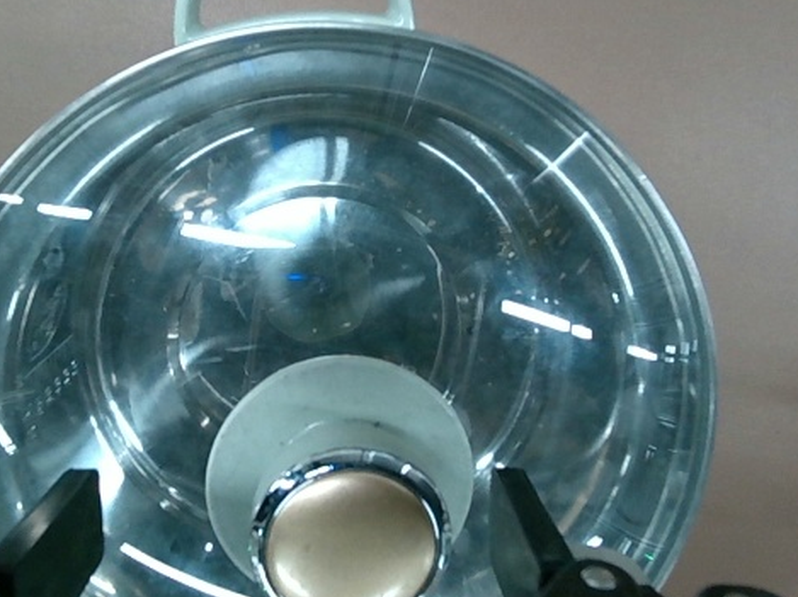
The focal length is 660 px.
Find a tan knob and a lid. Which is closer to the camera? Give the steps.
Tan knob: at (351, 541), depth ~ 13.6 cm
Lid: at (550, 301), depth ~ 20.9 cm
Comparison: 13.6 < 20.9
Answer: tan knob
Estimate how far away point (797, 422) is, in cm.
36.2
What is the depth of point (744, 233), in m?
0.343
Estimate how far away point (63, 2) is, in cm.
30.1
